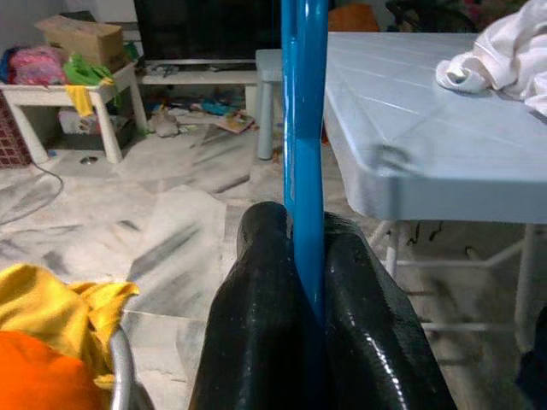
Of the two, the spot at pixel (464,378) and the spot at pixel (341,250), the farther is the spot at pixel (464,378).
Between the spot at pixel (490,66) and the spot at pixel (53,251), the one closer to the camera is the spot at pixel (490,66).
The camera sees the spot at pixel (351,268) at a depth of 67 mm.
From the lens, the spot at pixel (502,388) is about 876 mm away.
